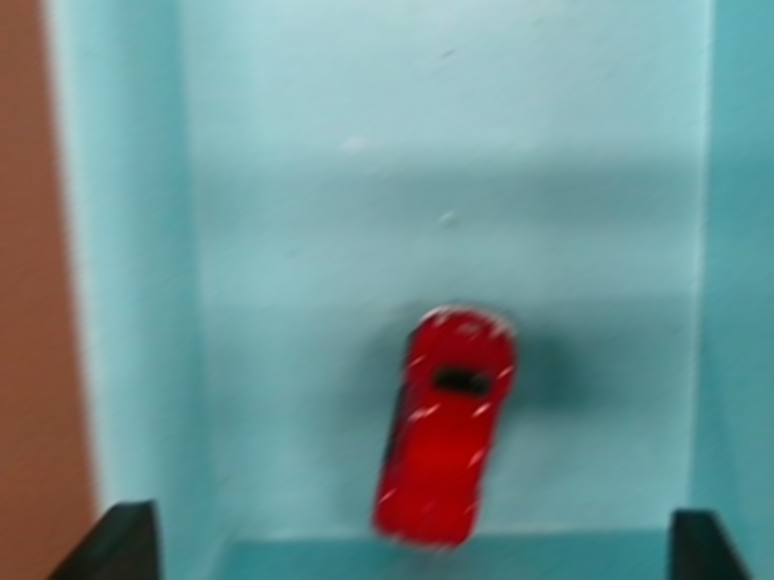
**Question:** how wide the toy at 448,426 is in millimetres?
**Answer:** ~41 millimeters.

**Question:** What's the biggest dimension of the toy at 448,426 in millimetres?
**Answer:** ~98 millimeters.

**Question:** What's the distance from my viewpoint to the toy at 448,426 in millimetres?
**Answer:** ~341 millimeters.

